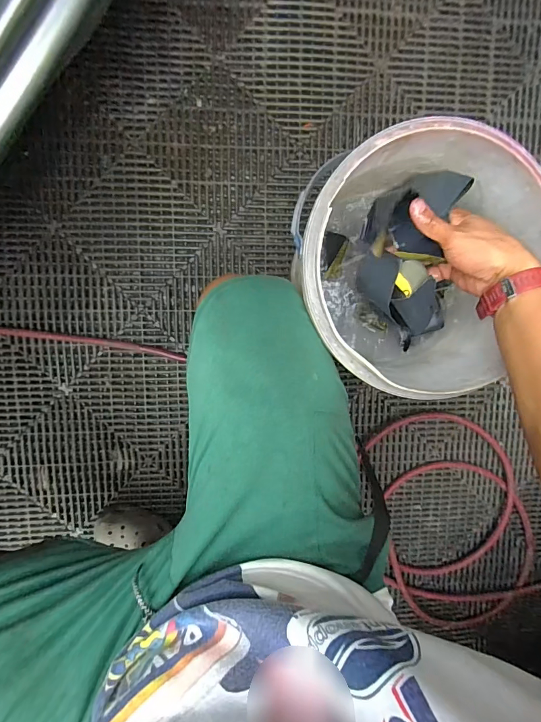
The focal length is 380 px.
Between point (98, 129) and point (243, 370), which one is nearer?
point (243, 370)

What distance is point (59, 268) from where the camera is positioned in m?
0.671

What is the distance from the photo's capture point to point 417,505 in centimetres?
80.2

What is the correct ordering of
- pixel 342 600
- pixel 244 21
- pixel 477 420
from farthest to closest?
pixel 477 420
pixel 244 21
pixel 342 600

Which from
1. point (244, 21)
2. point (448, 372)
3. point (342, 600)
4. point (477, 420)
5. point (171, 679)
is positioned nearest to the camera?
point (171, 679)

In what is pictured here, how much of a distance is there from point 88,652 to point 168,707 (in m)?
0.164

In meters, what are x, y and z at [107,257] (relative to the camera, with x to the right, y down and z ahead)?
(-0.291, -0.185, 0.680)

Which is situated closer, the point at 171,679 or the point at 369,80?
the point at 171,679

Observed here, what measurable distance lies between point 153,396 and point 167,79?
55.1 centimetres

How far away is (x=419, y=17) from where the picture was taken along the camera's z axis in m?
0.661

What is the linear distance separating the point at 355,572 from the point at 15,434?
637 millimetres

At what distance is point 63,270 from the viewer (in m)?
0.673

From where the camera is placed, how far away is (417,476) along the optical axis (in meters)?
0.788

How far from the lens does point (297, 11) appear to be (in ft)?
2.111

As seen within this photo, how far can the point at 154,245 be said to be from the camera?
68.6 centimetres

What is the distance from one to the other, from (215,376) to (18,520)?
604 mm

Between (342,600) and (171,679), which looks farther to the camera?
(342,600)

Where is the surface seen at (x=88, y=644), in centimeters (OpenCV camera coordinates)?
(-19.0, 29.5, 39.8)

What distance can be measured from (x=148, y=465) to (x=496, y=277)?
64.9 cm

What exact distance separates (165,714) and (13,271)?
0.672 meters

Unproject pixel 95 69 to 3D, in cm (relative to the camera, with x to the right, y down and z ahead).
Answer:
(-29.3, -48.7, 63.8)

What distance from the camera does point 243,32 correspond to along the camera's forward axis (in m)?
0.646

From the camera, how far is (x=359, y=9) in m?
0.651
